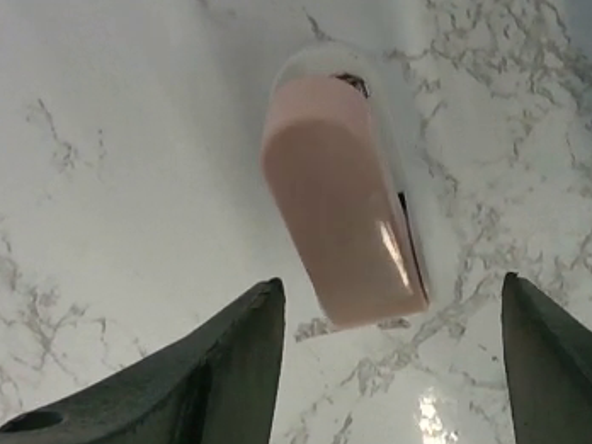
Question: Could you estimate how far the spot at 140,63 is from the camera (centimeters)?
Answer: That's 16.2cm.

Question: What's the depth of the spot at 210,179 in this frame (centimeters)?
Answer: Looks like 17.4cm.

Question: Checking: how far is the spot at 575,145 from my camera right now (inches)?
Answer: It's 6.2in away.

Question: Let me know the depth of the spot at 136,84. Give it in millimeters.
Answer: Close to 165mm.

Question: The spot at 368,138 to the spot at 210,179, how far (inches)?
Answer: Roughly 2.6in in a straight line.

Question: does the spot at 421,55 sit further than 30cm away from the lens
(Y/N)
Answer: N

